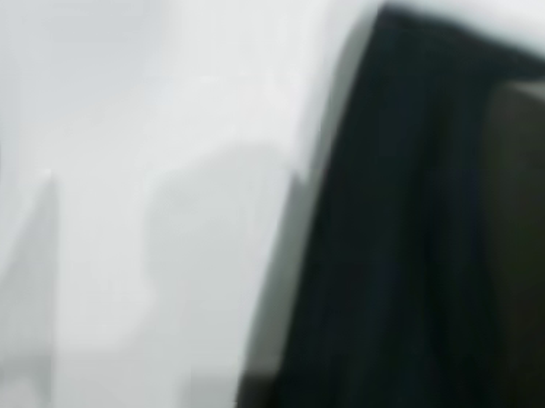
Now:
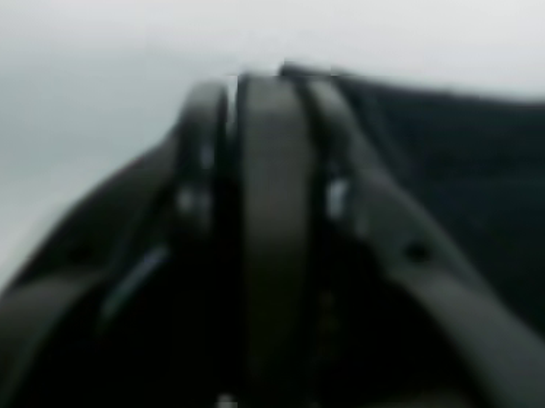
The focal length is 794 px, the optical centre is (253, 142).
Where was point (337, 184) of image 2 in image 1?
on the gripper
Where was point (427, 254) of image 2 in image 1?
on the gripper
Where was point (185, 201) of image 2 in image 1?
on the gripper
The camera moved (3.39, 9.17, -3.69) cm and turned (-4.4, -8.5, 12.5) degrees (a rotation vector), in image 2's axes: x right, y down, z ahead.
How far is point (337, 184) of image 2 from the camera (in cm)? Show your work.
Match in image 1: it moves with the camera, so can't triangulate
Depth by eye ≈ 9.9 cm
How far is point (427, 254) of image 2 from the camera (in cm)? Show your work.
Match in image 1: it moves with the camera, so can't triangulate
Depth by eye ≈ 8.7 cm
